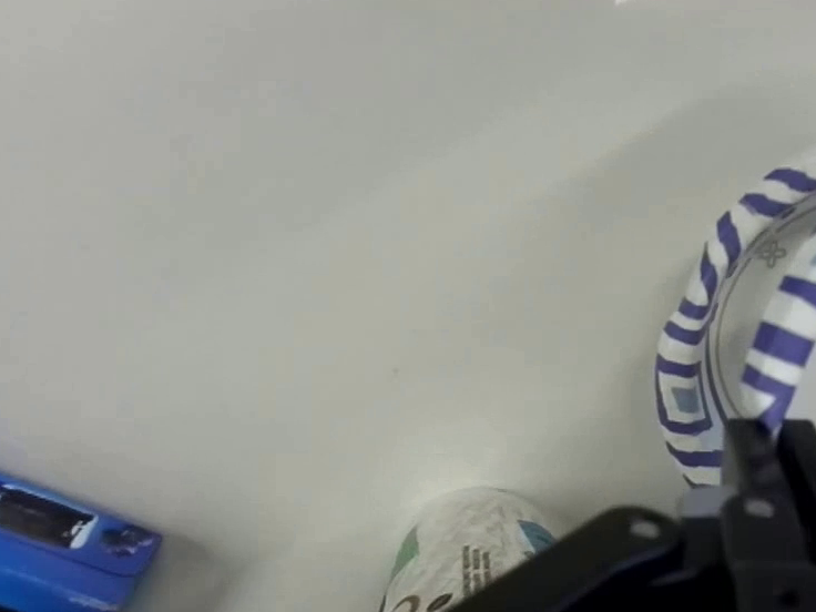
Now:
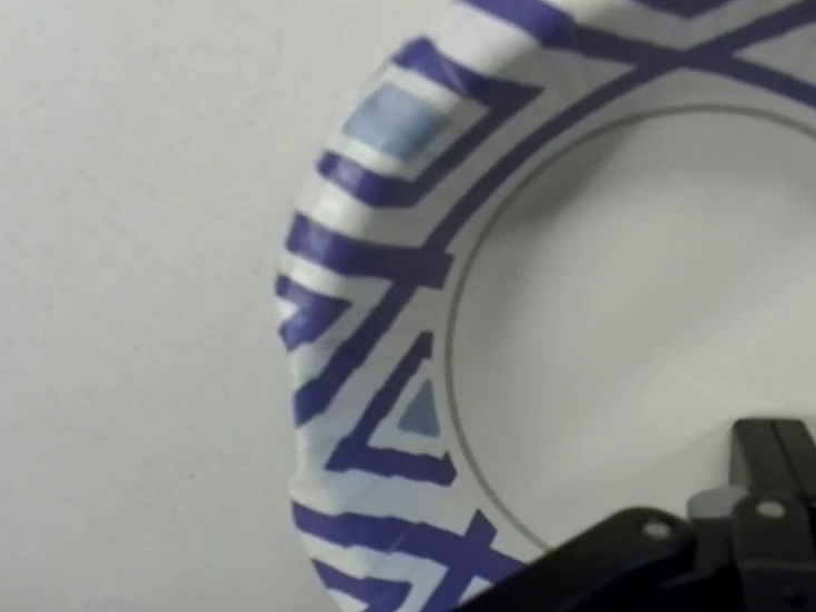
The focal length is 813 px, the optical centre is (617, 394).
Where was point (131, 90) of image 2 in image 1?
out of view
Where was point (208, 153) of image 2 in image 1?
out of view
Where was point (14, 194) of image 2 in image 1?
out of view
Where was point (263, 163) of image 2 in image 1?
out of view
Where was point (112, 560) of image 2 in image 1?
out of view
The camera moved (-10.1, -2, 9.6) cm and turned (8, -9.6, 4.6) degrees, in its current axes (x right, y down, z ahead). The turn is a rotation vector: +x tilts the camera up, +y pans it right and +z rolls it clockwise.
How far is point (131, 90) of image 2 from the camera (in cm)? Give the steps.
In image 1: out of view, so can't triangulate
Depth by eye ~ 14.6 cm
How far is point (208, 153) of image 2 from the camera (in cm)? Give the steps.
In image 1: out of view, so can't triangulate
Depth by eye ~ 15.0 cm
